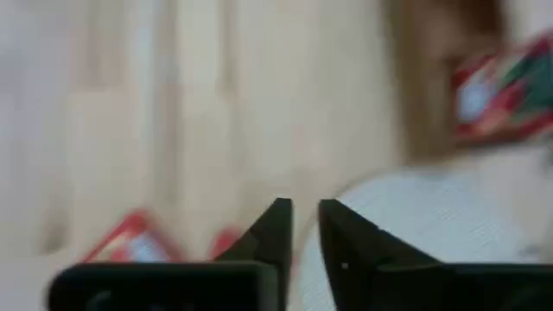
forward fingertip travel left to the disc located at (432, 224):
10.3 centimetres
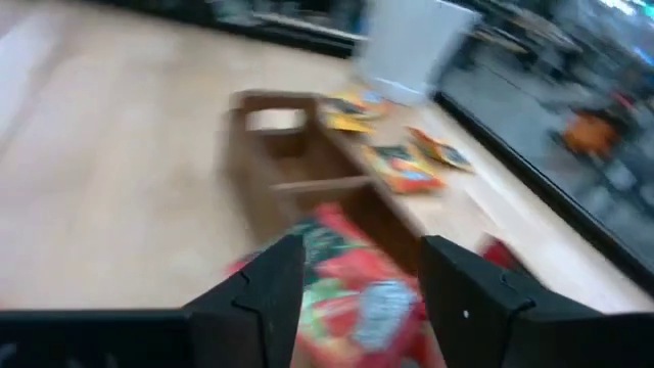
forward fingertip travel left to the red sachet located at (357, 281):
2.2 centimetres
